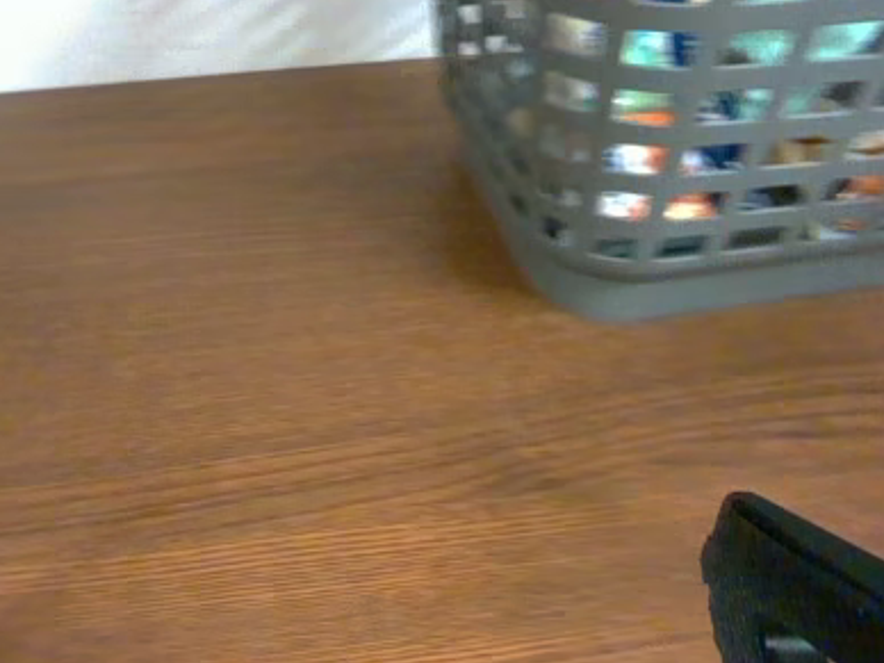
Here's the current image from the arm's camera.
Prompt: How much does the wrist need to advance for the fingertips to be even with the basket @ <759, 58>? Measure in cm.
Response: 20.1 cm

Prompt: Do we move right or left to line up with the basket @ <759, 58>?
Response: Right

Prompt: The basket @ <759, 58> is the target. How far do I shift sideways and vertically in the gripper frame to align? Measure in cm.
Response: Right by 14.8 cm, up by 2.7 cm

